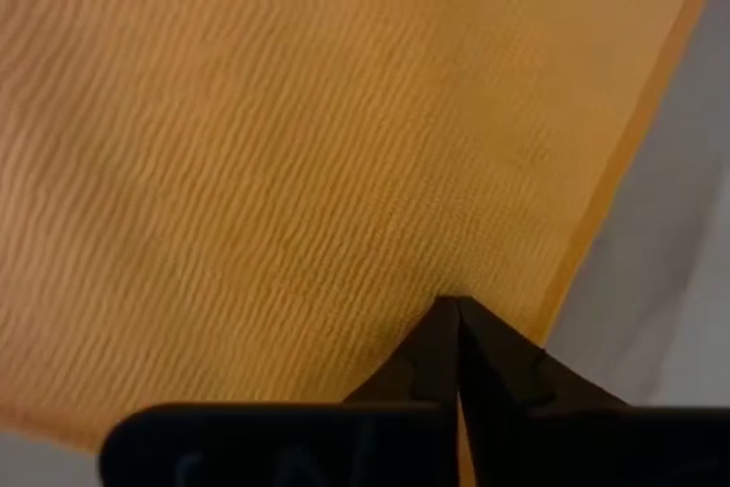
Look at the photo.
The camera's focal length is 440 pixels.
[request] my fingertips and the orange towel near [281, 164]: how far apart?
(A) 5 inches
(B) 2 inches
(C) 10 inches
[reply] B
